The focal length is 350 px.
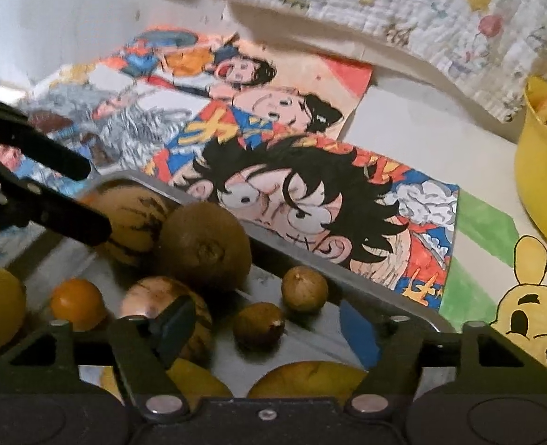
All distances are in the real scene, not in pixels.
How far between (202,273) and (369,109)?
290mm

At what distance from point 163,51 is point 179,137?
0.210 metres

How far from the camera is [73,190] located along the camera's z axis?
0.879 ft

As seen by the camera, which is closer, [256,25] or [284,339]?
[284,339]

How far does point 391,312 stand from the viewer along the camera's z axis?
0.202 m

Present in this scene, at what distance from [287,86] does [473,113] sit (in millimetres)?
233

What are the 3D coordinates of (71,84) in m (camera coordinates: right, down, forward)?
(-0.255, -0.175, 0.367)

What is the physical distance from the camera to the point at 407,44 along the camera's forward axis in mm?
333

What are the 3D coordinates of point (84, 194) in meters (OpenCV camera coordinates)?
(-0.152, -0.022, 0.252)

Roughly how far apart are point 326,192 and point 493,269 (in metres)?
0.154

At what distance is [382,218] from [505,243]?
0.120 meters

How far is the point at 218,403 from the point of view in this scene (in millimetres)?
57

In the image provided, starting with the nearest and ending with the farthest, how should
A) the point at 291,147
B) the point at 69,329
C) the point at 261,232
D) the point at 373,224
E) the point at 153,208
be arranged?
the point at 69,329 → the point at 153,208 → the point at 261,232 → the point at 373,224 → the point at 291,147

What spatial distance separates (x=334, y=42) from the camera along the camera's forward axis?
15.07 inches

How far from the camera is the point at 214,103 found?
0.348 metres

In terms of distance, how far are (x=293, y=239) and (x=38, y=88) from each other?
1.274 feet

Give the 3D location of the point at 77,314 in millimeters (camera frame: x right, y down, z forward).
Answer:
(-111, 53, 173)

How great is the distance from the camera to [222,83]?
1.295 ft

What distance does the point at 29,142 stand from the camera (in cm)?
17.9

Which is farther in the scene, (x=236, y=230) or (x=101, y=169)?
(x=101, y=169)

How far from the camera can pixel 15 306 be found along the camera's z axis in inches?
6.53

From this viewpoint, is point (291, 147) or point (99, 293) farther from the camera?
point (291, 147)

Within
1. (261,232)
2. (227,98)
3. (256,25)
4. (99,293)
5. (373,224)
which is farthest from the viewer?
(256,25)
